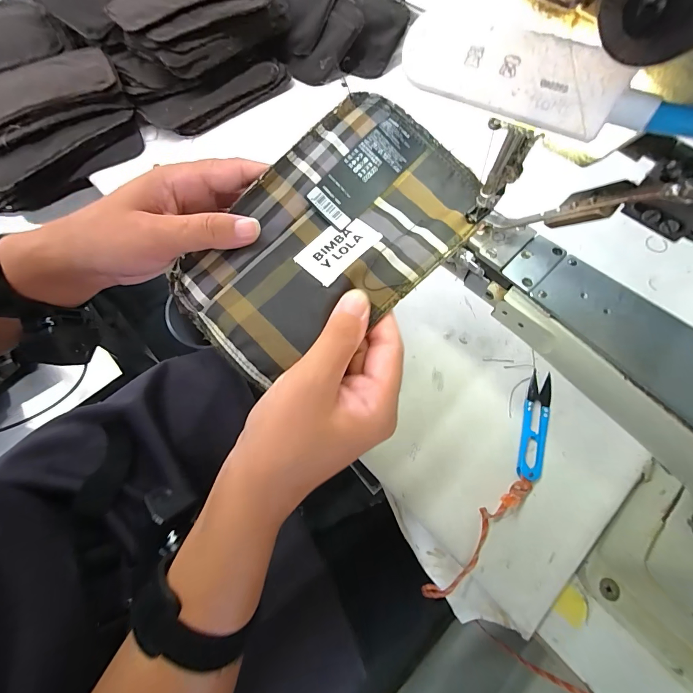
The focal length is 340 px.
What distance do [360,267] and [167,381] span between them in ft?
1.109

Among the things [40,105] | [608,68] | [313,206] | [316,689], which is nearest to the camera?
[608,68]

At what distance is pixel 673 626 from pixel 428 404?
0.760ft

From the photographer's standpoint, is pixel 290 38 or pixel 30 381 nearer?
pixel 290 38

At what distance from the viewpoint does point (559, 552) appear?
269 millimetres

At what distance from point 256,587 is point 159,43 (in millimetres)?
600

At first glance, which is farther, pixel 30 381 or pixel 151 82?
pixel 30 381

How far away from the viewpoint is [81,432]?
40.5 cm

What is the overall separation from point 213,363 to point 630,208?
43.3cm

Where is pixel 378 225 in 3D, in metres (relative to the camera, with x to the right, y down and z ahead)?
(0.021, -0.079, 0.225)

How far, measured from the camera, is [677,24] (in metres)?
0.084

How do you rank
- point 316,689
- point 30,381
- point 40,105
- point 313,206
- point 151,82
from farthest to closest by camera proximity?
point 30,381
point 151,82
point 40,105
point 316,689
point 313,206

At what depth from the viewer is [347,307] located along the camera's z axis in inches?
7.96

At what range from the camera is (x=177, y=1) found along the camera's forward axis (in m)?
0.436

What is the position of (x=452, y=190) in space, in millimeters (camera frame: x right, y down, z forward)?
(72, -105, 231)

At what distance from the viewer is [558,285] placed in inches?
8.33

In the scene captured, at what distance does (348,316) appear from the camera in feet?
0.651

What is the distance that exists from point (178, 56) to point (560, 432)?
2.038ft

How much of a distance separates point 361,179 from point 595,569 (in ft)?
1.150

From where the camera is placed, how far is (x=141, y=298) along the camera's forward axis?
1.310 meters

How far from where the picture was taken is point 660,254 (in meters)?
0.384

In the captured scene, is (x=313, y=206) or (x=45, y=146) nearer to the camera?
(x=313, y=206)

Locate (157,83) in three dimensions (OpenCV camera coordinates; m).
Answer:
(-0.255, -0.355, 0.463)
